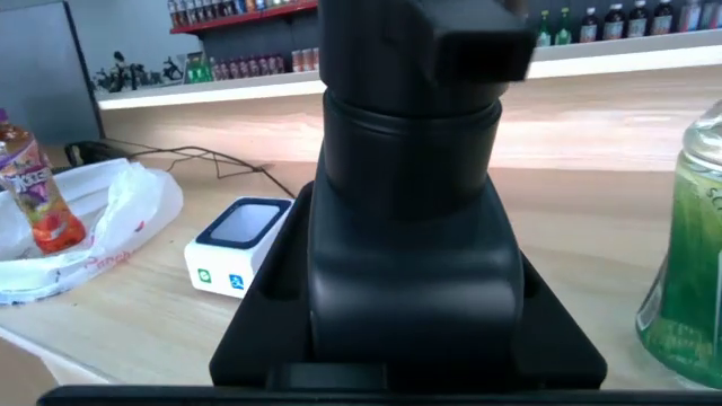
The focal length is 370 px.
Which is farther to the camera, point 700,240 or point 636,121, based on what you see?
point 636,121

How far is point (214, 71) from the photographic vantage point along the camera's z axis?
7.550 feet

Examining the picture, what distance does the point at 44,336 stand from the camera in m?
0.413

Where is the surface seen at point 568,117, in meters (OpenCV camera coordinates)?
(0.291, -0.119, 0.524)

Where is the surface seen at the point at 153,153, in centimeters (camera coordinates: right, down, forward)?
(-54.3, -12.8, 98.5)

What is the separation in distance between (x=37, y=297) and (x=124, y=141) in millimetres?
656

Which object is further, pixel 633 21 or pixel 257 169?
pixel 633 21

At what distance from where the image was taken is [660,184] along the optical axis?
18.89 inches

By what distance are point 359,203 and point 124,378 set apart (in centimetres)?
38.2

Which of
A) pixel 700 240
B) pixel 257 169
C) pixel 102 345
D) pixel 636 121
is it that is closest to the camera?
pixel 700 240

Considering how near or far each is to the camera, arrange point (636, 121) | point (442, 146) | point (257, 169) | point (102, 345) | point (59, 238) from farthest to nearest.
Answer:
point (257, 169)
point (59, 238)
point (636, 121)
point (102, 345)
point (442, 146)

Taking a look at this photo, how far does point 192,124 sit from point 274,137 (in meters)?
0.231

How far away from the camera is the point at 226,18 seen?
2180 millimetres

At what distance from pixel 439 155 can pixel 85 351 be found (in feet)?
1.522

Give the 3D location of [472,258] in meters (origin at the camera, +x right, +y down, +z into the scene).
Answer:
(0.020, 0.010, 0.066)

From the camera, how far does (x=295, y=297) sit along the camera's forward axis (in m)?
0.081

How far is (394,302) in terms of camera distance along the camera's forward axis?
64mm

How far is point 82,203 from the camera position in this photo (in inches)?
25.53

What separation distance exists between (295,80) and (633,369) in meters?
0.561

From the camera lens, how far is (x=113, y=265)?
0.513 m

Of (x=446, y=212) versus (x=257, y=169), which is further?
(x=257, y=169)

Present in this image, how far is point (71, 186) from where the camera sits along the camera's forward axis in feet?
2.123

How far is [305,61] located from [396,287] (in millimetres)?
2205
